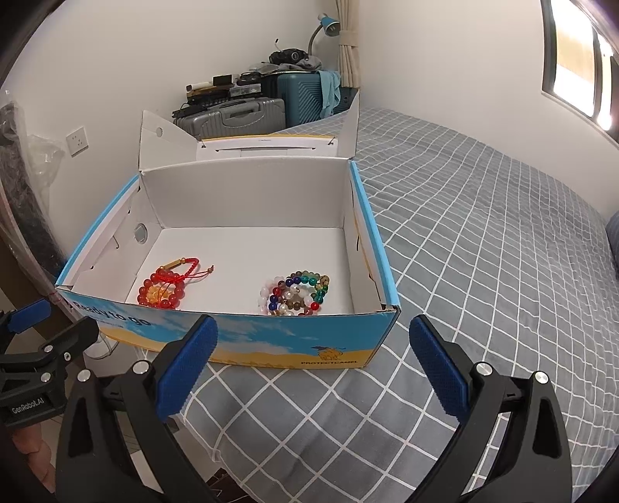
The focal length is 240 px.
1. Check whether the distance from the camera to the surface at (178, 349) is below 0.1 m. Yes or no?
Yes
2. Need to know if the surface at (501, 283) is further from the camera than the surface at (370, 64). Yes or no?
No
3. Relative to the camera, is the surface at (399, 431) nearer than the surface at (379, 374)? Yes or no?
Yes
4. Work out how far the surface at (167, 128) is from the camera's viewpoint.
It's roughly 0.349 m from the lens.
